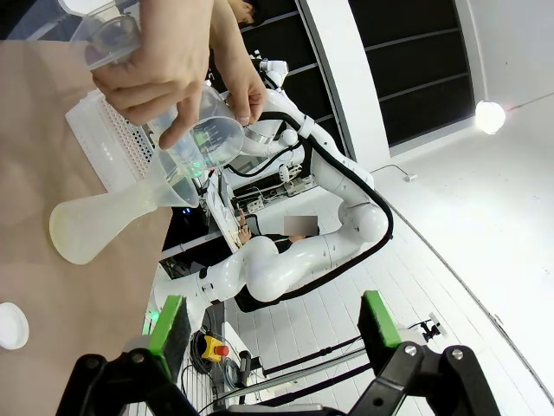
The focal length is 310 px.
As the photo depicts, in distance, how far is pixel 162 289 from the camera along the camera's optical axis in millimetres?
885

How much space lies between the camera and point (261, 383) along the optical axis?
3.030 feet

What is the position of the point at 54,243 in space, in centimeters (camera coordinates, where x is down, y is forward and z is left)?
(4.5, 37.9, 32.7)

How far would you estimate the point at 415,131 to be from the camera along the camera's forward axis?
5.177 meters

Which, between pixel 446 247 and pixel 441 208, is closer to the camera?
pixel 446 247

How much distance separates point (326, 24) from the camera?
155.77 inches

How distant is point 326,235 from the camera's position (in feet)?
2.971

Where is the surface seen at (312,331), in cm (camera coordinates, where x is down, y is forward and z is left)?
(120.1, 302.2, -36.5)

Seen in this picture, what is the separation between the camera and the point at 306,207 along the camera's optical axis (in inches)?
187.45

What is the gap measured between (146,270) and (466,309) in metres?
2.914

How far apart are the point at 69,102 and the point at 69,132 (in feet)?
0.281

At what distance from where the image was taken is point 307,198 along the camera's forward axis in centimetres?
494.2

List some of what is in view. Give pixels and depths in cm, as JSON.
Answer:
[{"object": "flask", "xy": [96, 221], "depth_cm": 40.1}]

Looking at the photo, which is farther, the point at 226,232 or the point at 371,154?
the point at 371,154

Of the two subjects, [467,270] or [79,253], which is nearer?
[79,253]

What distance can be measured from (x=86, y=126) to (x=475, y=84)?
6432 millimetres

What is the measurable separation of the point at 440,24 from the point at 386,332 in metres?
5.977

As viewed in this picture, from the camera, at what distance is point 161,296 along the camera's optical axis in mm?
865
